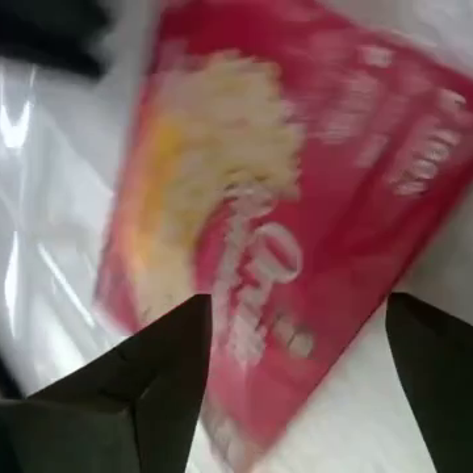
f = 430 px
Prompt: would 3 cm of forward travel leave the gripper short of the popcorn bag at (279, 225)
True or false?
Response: false

